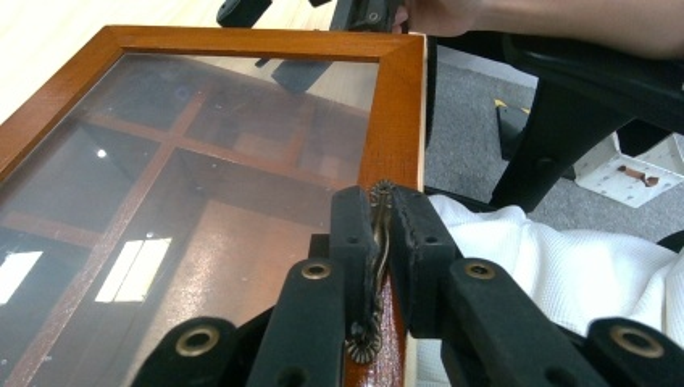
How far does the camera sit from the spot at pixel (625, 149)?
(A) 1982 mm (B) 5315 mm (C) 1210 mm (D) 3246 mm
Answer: C
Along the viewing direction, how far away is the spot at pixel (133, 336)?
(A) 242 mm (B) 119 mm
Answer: B
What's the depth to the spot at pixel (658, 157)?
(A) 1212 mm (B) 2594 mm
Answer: A
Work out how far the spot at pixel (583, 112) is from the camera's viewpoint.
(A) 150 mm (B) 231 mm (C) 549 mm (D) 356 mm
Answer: D
